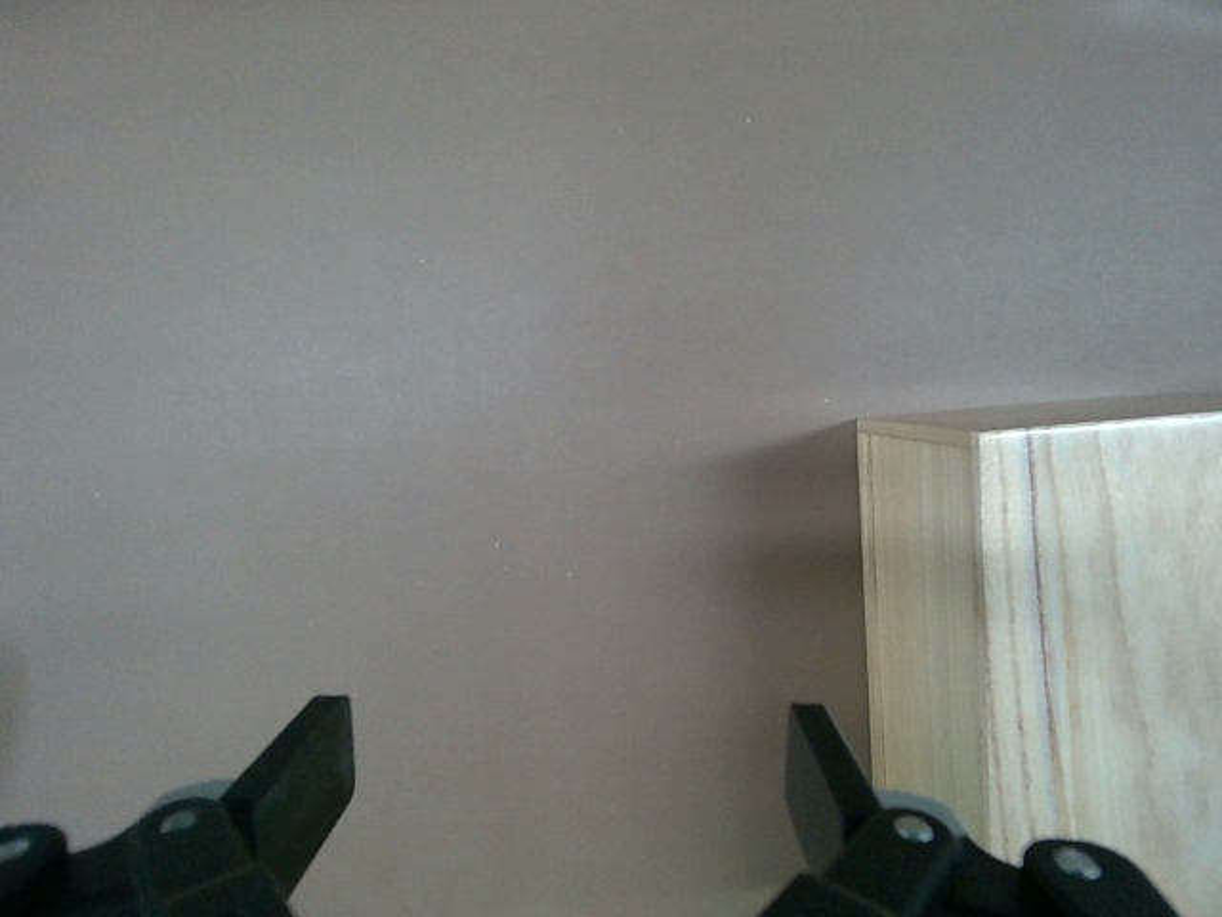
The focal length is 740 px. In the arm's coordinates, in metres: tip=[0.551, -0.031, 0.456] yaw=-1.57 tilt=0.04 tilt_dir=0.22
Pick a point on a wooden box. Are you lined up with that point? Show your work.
Wooden box: at (1051, 633)
Where the gripper would land: (610, 511)
Error right in the picture: about 0.253 m
Error up in the picture: about -0.051 m
Picture right, in the arm's axes = (cos(yaw), sin(yaw)) = (cos(-1.57), sin(-1.57)) = (0.001, -1.000)
Picture up, in the arm's axes = (-sin(yaw), cos(yaw)) = (1.000, 0.001)
Move = error right * picture right + error up * picture up = 0.253 * (0.001, -1.000) + (-0.051) * (1.000, 0.001) = (-0.051, -0.253) m
Target = tip + move = (0.551, -0.031) + (-0.051, -0.253) = (0.500, -0.284) m
Length of the move = sqrt((-0.051)^2 + (-0.253)^2) = 0.258 m
Lined up (within 0.02 m)? 0.258 >= 0.02, so no
